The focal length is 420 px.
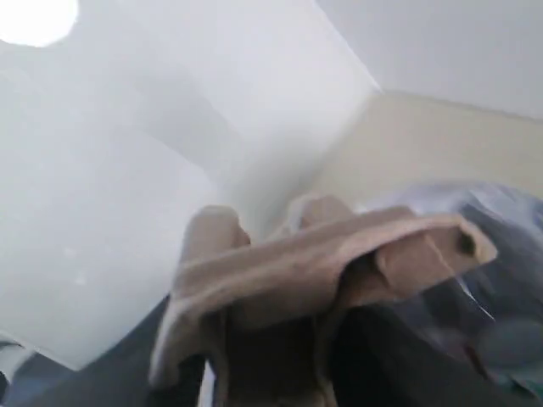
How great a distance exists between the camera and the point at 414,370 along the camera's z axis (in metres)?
0.071

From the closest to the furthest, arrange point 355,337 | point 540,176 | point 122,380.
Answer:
point 122,380 → point 355,337 → point 540,176

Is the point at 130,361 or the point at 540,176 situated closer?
the point at 130,361

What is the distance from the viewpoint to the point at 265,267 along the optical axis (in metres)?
0.082

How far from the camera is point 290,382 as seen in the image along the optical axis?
0.346 ft

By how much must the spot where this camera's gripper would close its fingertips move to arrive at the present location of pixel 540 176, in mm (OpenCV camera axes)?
(324, -44, 387)

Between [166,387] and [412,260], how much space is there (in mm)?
54

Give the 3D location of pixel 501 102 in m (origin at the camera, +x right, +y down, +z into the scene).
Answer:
(0.300, -0.110, 0.550)

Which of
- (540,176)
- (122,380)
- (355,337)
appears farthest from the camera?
(540,176)

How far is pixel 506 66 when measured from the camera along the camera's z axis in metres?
0.492

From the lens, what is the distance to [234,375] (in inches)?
3.93

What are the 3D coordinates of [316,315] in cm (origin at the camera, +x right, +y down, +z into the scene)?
(1.2, 3.2, 10.5)

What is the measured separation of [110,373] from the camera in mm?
68

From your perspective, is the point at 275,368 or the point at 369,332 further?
the point at 275,368

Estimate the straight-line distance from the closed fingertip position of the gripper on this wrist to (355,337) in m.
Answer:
0.037

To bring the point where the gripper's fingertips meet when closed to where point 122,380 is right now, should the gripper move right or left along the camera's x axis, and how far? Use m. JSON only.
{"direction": "left", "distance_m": 0.023}

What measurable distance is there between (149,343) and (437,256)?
0.060 m

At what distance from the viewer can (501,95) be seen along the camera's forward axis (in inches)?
21.29

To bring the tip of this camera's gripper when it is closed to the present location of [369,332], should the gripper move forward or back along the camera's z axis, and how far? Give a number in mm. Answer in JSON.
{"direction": "back", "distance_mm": 36}

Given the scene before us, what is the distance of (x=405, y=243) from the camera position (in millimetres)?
88

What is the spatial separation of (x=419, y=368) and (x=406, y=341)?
0.010m

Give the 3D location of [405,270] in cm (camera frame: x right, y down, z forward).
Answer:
(2.9, 1.8, 9.0)

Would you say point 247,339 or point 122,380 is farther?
point 247,339

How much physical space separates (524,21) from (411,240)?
442mm

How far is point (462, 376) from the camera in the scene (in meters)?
0.070

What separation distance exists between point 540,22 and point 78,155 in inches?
18.14
